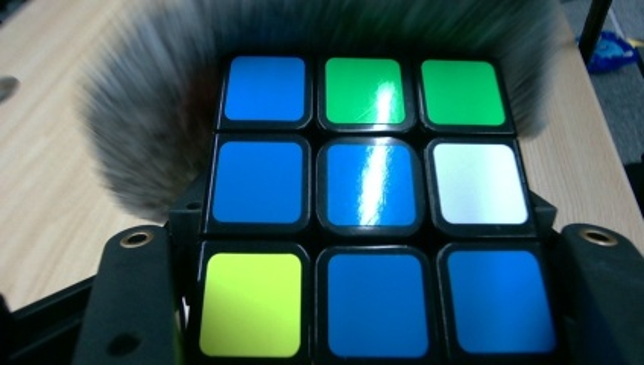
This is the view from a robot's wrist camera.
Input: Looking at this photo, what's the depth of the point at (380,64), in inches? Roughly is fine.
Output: 3 inches
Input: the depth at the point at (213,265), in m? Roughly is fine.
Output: 0.07 metres
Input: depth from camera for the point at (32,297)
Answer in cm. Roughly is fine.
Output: 19 centimetres
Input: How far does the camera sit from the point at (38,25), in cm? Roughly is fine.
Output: 38 centimetres
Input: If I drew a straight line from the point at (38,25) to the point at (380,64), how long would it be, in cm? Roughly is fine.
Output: 48 centimetres
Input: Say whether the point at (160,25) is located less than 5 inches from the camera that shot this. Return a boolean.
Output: true
